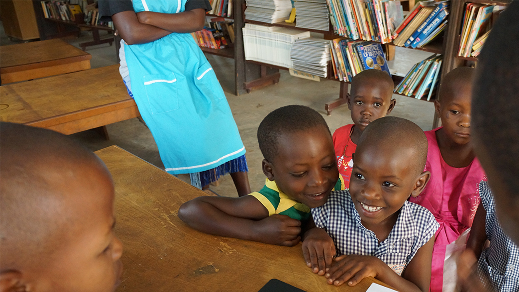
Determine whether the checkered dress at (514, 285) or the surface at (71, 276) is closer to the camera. the surface at (71, 276)
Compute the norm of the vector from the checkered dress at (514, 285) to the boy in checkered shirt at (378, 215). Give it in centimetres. around 37 centimetres
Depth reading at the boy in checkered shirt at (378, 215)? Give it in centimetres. around 128 centimetres
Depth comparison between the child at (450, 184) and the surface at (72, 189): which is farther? the child at (450, 184)
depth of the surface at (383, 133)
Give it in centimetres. around 124 centimetres
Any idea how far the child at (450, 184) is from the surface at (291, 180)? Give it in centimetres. around 55 centimetres
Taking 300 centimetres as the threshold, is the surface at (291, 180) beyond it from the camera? no
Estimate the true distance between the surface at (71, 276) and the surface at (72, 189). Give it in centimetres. around 13 centimetres
